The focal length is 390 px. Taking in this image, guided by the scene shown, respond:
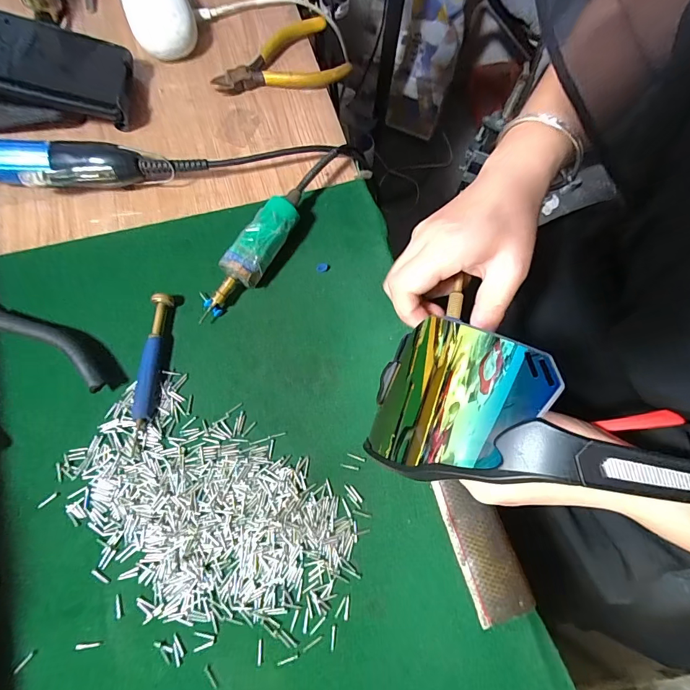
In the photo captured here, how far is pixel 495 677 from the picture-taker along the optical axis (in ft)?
0.712

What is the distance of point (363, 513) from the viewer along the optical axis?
240 millimetres

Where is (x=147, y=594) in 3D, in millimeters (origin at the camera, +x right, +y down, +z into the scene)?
(-114, 144, 224)

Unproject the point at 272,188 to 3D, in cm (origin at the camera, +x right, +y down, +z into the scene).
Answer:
(-6.0, -12.9, 32.0)

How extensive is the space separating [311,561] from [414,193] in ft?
4.099

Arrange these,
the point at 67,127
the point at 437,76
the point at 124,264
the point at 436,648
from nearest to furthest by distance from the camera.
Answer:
1. the point at 436,648
2. the point at 124,264
3. the point at 67,127
4. the point at 437,76

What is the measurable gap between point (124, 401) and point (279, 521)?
129 millimetres

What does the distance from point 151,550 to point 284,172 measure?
11.44 inches

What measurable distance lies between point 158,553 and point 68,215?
26.1cm

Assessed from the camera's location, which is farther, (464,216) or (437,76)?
(437,76)

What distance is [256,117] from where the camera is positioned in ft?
1.119

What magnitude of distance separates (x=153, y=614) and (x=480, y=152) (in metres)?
1.021

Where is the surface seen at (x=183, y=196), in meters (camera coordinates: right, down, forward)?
(-0.131, -0.120, 0.313)

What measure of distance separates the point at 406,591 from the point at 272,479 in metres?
0.104

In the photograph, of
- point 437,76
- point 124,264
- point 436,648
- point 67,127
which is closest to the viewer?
point 436,648

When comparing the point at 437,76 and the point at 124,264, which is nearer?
the point at 124,264

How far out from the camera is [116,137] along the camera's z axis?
0.334 meters

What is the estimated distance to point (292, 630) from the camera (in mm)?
221

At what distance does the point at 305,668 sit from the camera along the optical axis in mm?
216

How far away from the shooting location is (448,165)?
129.9cm

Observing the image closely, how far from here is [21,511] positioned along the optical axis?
23.6cm

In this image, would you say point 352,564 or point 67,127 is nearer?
point 352,564

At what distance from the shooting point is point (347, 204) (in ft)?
1.019
